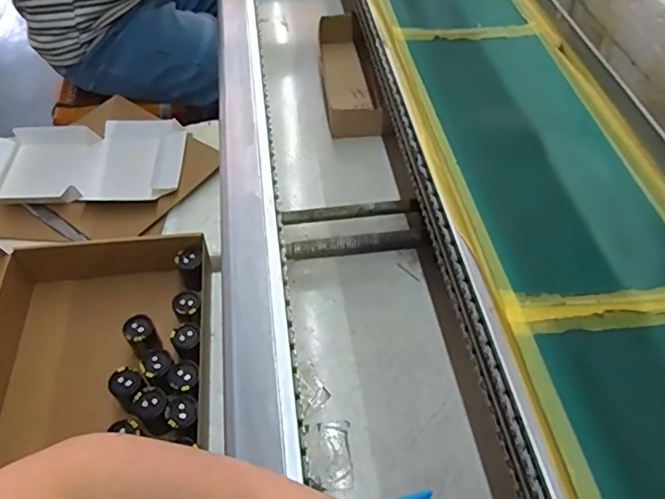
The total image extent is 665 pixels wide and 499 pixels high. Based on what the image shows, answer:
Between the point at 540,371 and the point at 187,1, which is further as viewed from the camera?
the point at 187,1

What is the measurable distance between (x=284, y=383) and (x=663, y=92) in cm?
56.8

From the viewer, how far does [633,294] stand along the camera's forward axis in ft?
1.378

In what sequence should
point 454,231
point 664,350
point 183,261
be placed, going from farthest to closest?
point 183,261 > point 454,231 > point 664,350

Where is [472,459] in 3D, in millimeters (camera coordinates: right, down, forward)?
(113, 171, 448)

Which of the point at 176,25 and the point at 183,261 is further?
the point at 176,25

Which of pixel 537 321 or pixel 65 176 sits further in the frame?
pixel 65 176

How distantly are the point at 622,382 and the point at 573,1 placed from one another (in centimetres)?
62.7

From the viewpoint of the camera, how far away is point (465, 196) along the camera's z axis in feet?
1.534

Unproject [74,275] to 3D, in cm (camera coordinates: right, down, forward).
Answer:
(-34.2, 3.4, 68.5)

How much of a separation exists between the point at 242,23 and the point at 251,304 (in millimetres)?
407

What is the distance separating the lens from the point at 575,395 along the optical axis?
371mm

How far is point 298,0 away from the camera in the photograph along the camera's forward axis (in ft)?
3.573

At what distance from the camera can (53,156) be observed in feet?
2.730

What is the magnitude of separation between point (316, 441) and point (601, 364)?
0.747ft

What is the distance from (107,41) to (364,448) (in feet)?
2.804

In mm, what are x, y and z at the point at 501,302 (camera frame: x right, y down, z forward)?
(124, 39, 402)

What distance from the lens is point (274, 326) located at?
15.51 inches

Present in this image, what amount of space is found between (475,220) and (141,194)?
0.510 metres

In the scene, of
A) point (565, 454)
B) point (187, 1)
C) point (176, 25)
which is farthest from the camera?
point (187, 1)

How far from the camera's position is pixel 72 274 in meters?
0.683

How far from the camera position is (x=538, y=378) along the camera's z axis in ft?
1.217

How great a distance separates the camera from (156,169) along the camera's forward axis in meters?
0.796
